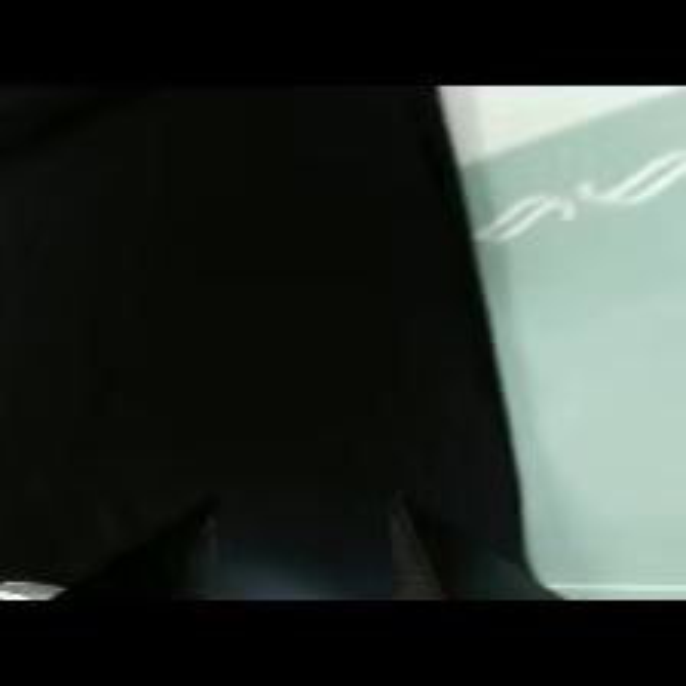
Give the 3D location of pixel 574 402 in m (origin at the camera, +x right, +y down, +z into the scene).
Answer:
(0.083, 0.006, 0.210)

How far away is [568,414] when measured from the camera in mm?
212

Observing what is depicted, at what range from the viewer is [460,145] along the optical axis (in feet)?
0.667

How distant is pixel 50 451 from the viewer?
0.318 m

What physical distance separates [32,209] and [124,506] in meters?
0.133

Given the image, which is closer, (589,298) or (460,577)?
(460,577)

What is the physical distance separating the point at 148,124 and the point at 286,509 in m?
0.151

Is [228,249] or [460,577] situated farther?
[228,249]

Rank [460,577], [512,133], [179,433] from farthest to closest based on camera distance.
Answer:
[179,433]
[512,133]
[460,577]

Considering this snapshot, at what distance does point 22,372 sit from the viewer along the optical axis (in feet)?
1.047

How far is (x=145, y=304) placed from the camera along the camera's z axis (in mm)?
277

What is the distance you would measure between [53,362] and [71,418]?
0.026 meters

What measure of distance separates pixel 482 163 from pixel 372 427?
0.091 m

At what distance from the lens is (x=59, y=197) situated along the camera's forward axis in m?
0.290

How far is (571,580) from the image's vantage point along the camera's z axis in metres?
0.228

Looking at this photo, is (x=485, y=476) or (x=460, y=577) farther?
(x=485, y=476)

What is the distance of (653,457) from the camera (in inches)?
7.95

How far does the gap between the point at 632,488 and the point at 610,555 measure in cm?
2.4

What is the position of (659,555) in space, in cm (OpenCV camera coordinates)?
(10.8, 5.2, 21.0)

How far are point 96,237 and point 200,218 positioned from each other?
0.055 metres

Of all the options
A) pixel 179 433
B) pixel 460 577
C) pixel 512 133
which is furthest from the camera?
pixel 179 433

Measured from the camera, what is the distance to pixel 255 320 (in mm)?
252

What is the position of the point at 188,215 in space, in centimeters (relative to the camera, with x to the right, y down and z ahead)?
(-4.0, -6.1, 25.7)
